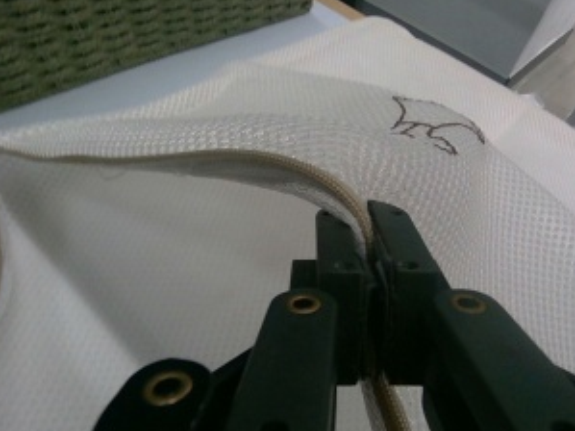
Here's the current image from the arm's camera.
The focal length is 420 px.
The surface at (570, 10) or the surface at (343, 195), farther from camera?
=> surface at (570, 10)
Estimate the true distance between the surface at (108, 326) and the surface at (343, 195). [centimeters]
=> 15
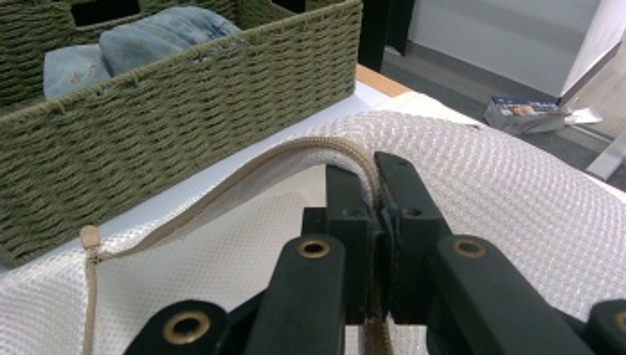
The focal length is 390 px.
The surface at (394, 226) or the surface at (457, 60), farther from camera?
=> surface at (457, 60)
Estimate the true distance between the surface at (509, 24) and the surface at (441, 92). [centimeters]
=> 35
